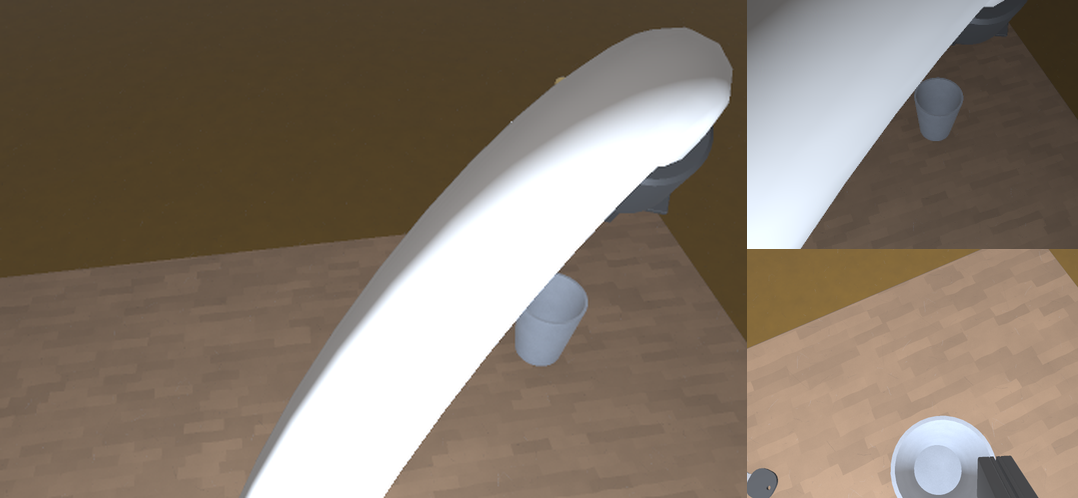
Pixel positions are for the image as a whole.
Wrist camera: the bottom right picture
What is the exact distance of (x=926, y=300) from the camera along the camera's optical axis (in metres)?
0.342

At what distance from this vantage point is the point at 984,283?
0.347m

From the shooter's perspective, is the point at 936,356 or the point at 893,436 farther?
the point at 936,356

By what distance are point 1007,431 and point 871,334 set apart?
0.177m

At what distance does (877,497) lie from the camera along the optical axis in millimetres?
278

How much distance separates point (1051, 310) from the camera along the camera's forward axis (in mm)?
333

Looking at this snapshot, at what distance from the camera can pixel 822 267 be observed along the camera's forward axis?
126.0cm

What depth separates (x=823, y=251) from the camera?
1.286 m

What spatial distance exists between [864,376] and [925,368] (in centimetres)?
6.6

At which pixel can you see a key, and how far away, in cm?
[761,483], 28.2 cm

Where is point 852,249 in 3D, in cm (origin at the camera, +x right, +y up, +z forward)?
(-26.0, 53.7, 128.5)

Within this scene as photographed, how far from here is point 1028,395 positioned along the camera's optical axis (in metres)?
0.304

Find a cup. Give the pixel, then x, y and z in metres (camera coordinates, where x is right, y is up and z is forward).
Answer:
(938,459), at (0.025, -0.082, 0.283)

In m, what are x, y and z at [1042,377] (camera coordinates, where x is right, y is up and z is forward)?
(0.136, -0.004, 0.309)

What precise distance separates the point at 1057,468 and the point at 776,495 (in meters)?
0.268

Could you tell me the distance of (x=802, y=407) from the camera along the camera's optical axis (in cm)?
30.8

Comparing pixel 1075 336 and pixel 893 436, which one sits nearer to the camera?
pixel 893 436

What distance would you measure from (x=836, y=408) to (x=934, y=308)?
0.156m
